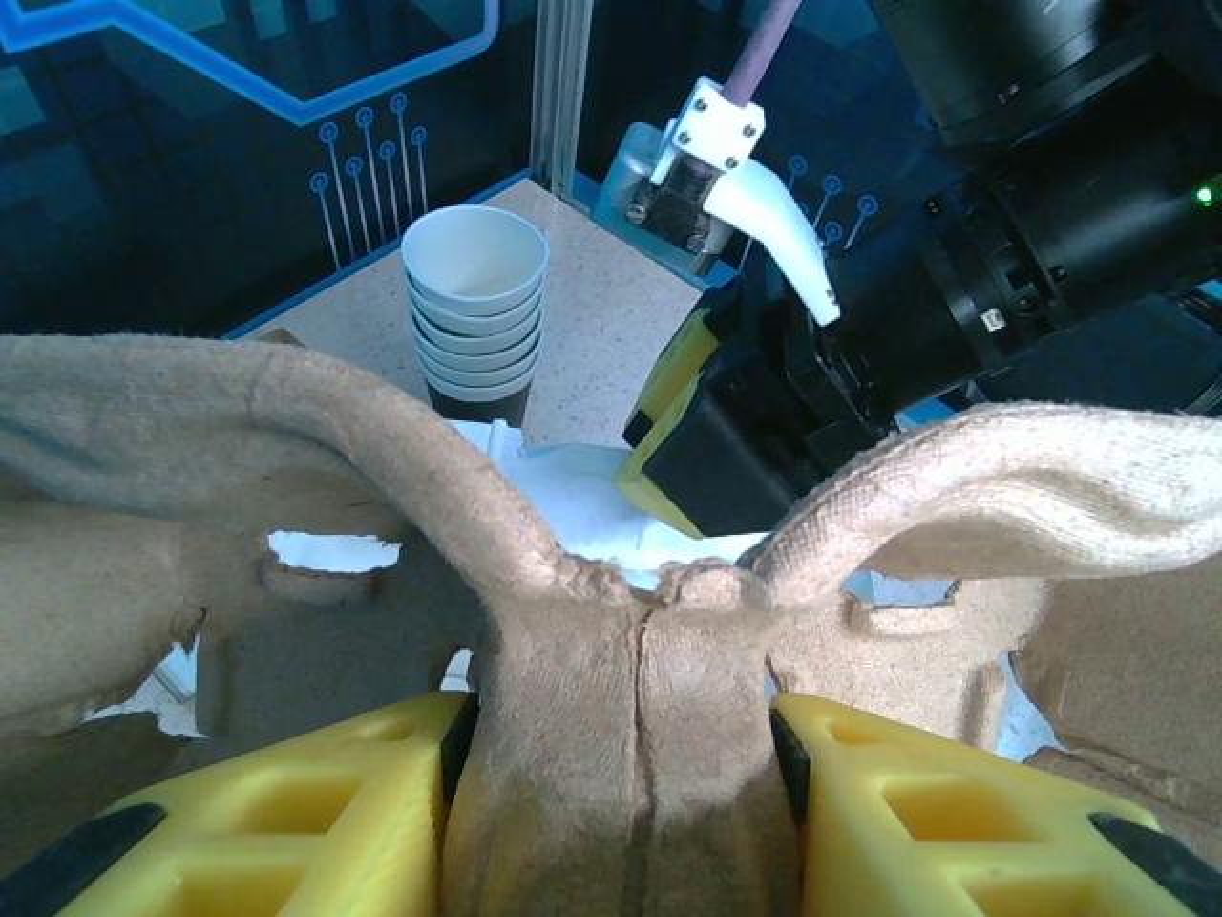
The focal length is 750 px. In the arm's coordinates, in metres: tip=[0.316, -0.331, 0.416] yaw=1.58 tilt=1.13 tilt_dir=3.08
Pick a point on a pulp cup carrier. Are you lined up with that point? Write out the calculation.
Pulp cup carrier: pixel (631, 652)
Spot straight below the gripper: (621, 730)
Gap right in the image ≈ -0.003 m
Gap up in the image ≈ -0.001 m
Image right, in the arm's axes = (cos(yaw), sin(yaw)) = (cos(1.58), sin(1.58)) = (-0.009, 1.000)
Image up, in the arm's axes = (-sin(yaw), cos(yaw)) = (-1.000, -0.009)
Move = gap right × image right + gap up × image up = -0.003 × (-0.009, 1.000) + (-0.001) × (-1.000, -0.009) = (0.001, -0.003) m
Target = tip + move = (0.316, -0.331) + (0.001, -0.003) = (0.317, -0.334) m
Length of the move = √(0.001² + (-0.003)²) = 0.003 m
Lined up (within 0.02 m)? 0.003 < 0.02, so yes
